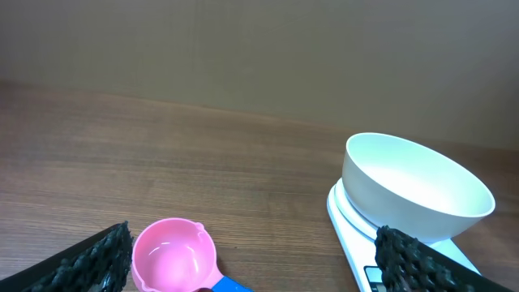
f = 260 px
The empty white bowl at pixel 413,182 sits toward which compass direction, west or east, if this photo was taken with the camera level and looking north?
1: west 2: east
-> 2
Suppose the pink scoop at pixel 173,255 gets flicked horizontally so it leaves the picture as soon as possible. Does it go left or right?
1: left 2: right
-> 1
